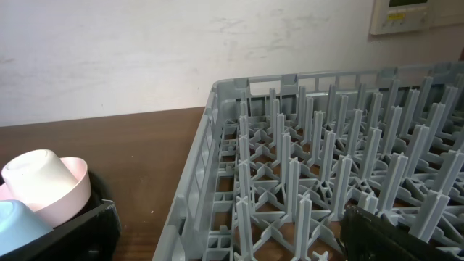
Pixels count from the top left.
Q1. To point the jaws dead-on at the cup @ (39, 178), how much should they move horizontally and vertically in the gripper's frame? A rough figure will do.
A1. Move 10 in to the left and 4 in down.

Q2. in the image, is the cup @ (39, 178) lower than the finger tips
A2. Nope.

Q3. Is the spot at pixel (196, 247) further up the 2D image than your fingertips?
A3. Nope.

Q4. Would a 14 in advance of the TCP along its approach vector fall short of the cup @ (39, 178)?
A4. Nope

